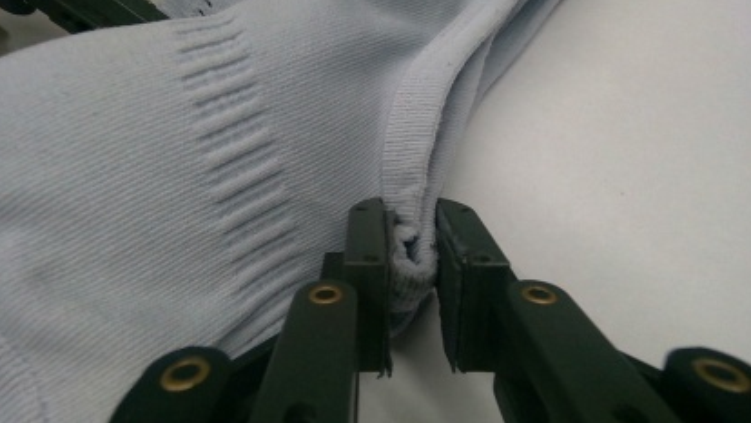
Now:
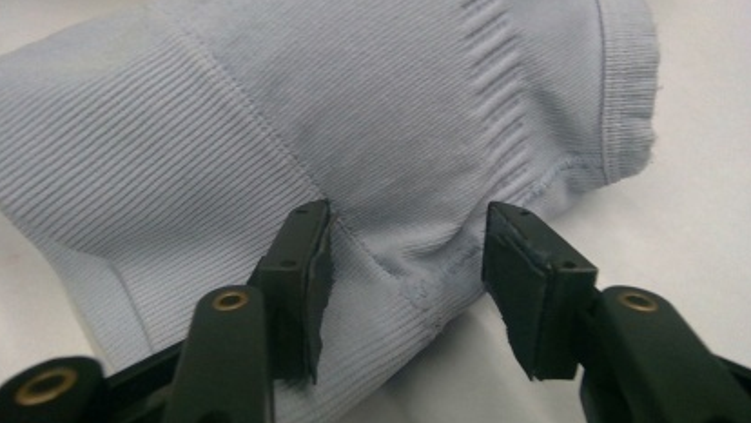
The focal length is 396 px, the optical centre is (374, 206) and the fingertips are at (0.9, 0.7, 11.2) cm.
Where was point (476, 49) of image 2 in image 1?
[215, 152]
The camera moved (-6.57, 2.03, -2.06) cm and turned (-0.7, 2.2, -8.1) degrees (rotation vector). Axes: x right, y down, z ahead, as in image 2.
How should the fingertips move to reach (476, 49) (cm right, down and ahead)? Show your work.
Same point in image 1: (215, 152)
Lens distortion: small
Corrected for the turn = (215, 152) rotated by (0.7, -2.2, 8.1) degrees = (207, 123)
Parallax in x = 207 - 476 = -269 px
Pixels from centre = 207 - 374 = -167 px
Depth = (focal length × move right - pixels from centre × move ahead) / parallax = (396 × (-6.57) - (-167) × (-2.06)) / (-269) = (-2601.72 - 344.02) / (-269) = -2945.74 / (-269) = 11.0 cm
Right of the camera = (x - centre x) × depth / focal length = (476 - 374) × 11.0 / 396 = 2.8 cm
Down from the camera = (y - centre y) × depth / focal length = (49 - 206) × 11.0 / 396 = -4.4 cm
From the fingertips = (right, down, depth) - fingertips = (2.8, -4.4, 11.0) - (0.9, 0.7, 11.2) = (1.9, -5.1, -0.2) cm
Between the fingers? no
